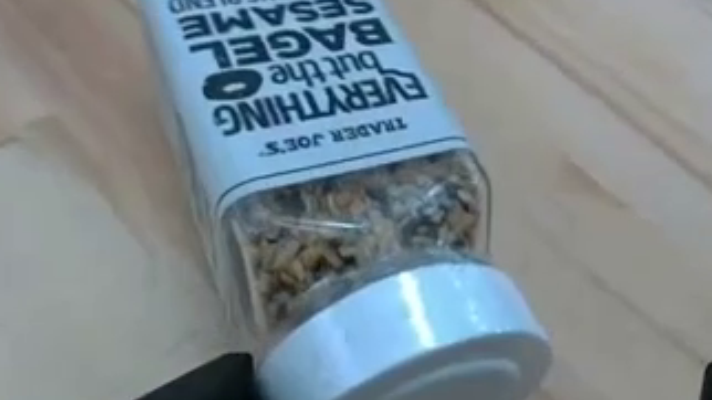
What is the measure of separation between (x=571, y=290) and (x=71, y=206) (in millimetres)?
106

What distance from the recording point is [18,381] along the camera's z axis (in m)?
0.129

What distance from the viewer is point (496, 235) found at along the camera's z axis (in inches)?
6.23

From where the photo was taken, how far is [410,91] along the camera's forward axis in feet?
0.390

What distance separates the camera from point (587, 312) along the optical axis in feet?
0.482

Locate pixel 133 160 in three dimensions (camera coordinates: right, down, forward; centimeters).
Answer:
(-4.8, -0.8, 16.3)

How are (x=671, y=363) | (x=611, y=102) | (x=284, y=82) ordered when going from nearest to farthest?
1. (x=284, y=82)
2. (x=671, y=363)
3. (x=611, y=102)

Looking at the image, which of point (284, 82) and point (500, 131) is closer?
point (284, 82)

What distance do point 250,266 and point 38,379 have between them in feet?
0.180

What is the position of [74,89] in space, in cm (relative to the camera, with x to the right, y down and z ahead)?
(-6.5, -2.5, 17.6)

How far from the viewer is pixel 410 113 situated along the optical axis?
116 mm

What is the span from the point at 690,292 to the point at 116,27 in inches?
5.99

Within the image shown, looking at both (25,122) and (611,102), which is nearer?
(25,122)

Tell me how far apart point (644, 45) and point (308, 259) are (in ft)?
0.480

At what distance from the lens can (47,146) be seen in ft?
0.538

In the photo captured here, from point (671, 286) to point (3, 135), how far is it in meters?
0.150

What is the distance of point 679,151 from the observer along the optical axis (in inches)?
7.09

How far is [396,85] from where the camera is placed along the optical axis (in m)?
0.119

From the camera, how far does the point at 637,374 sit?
0.138 meters

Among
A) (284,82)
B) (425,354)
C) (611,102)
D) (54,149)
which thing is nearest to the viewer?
(425,354)

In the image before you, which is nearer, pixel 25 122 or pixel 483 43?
pixel 25 122

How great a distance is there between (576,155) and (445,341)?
0.097 metres

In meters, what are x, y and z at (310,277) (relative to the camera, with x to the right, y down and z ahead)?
(-0.006, 0.011, 0.103)
